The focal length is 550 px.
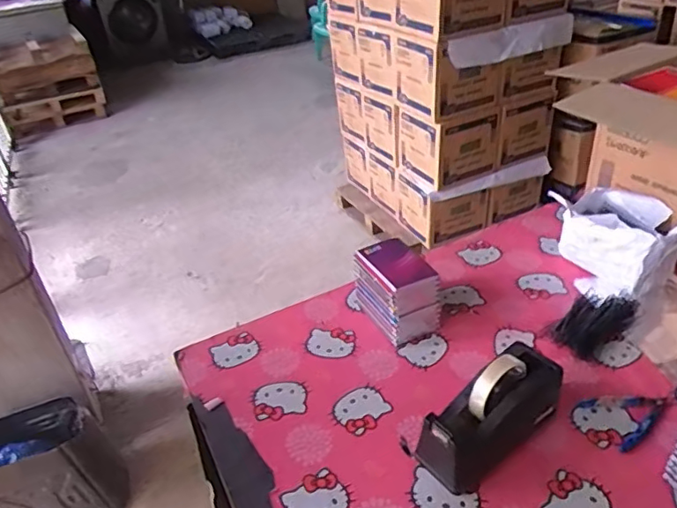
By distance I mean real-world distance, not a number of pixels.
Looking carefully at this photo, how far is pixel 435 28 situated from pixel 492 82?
1.173 ft

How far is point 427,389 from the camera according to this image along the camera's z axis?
2.753ft

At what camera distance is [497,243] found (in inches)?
45.82

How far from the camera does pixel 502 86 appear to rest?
7.502 feet

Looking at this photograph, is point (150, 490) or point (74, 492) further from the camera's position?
point (150, 490)

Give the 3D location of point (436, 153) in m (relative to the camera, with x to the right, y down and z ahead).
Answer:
(0.410, -0.418, 2.307)

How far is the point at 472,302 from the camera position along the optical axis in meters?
1.00

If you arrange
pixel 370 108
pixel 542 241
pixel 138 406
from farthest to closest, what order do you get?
pixel 370 108, pixel 138 406, pixel 542 241

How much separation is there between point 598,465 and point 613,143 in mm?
614

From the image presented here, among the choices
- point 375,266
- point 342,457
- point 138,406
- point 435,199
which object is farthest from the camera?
point 435,199

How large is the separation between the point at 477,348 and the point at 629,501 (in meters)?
0.30

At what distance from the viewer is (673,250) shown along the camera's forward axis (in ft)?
3.06

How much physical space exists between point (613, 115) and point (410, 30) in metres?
1.38

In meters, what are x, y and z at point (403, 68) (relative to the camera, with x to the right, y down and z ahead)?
(0.272, -0.780, 2.323)

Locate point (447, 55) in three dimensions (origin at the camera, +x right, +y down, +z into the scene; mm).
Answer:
(407, -743, 2066)

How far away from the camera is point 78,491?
1566 millimetres

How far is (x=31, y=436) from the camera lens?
5.552ft

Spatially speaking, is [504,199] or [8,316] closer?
[8,316]

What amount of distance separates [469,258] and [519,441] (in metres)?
0.43

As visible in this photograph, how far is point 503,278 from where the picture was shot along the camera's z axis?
105.1 cm

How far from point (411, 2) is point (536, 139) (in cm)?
84.9

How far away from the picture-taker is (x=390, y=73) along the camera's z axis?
7.892 feet
